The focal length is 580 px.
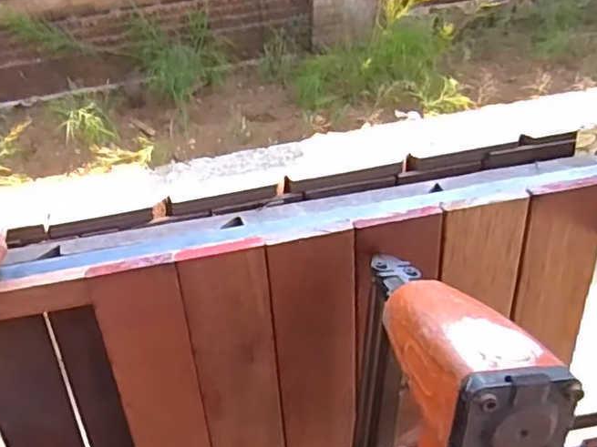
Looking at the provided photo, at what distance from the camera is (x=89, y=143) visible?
264.6 centimetres

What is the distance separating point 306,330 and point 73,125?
239.8cm

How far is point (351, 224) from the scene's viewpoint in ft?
1.44

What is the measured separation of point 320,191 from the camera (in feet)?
1.63

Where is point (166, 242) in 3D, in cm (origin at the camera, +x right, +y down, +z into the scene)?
(-10.4, 1.5, 44.2)

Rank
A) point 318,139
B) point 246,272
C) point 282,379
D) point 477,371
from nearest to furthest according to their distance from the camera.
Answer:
point 477,371
point 246,272
point 282,379
point 318,139

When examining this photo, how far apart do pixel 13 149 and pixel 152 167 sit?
29.03 inches

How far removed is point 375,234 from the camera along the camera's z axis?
444mm

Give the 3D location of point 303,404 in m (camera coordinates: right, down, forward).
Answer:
(0.001, 0.158, 0.516)

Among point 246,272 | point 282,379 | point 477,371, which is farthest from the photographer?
point 282,379

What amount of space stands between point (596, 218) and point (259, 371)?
28.9 cm

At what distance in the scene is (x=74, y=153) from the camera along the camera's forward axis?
2593 millimetres

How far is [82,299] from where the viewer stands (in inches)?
16.13

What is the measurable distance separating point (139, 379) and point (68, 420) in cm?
15.6

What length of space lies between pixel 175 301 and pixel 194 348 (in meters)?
0.05

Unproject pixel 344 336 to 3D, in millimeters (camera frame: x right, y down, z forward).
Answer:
(34, 92, 488)

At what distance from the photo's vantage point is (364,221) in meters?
0.44

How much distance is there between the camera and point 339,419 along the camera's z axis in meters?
0.53

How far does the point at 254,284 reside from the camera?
0.44 m

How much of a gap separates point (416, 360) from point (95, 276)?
0.22 metres

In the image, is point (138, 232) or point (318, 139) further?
point (318, 139)

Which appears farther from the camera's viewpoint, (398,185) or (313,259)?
(398,185)

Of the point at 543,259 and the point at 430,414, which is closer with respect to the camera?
the point at 430,414
